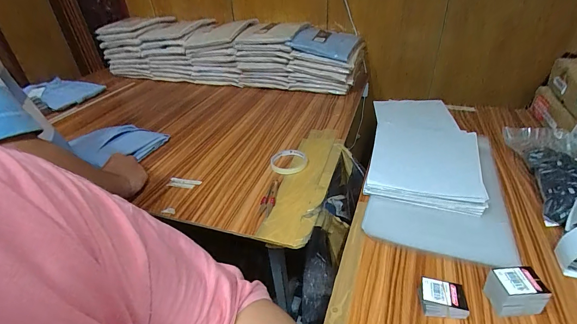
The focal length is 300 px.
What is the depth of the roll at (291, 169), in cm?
70.3
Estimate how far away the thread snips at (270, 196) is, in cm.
61.5
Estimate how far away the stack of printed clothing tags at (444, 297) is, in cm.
39.9
